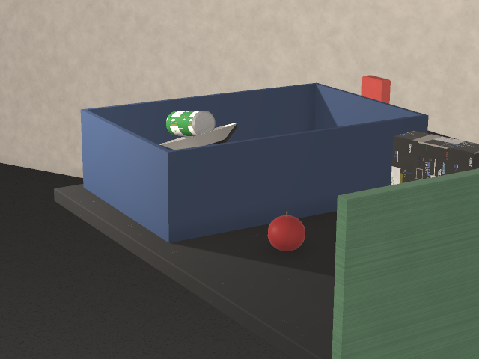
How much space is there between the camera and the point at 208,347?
11.795 ft

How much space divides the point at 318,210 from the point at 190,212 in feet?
0.947

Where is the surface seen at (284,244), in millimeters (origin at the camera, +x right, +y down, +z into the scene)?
(78, 113, 1809)

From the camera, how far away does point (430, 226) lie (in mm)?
1398

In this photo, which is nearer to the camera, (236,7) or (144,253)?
(144,253)

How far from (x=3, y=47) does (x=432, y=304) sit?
458.6cm

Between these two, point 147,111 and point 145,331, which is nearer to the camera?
point 147,111

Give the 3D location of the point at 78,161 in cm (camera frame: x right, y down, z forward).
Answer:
(-86.7, -9.5, 558.0)

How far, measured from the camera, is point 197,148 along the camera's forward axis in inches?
73.08

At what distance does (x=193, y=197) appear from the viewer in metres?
1.878

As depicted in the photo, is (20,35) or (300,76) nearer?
(300,76)

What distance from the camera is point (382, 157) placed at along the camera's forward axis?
2.087 meters

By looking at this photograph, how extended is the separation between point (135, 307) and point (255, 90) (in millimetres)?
1768

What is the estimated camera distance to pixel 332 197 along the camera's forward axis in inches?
80.51

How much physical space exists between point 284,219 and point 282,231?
2.5cm

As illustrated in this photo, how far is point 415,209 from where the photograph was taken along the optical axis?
1374mm

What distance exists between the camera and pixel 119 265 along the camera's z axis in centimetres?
434.8

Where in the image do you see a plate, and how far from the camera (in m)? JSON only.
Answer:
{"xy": [200, 138], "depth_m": 2.039}
